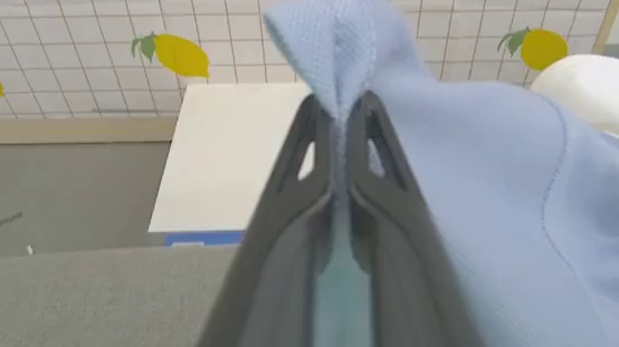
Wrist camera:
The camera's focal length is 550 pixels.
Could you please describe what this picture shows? A gripper with dark fingers pinches a light blue cloth above a grey surface, with a white box-like object and a tiled panel decorated with yellow lemons behind it.
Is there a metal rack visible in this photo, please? No, there is no metal rack in view.
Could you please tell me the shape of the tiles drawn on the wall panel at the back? Roughly square
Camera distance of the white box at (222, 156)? About 0.808 meters
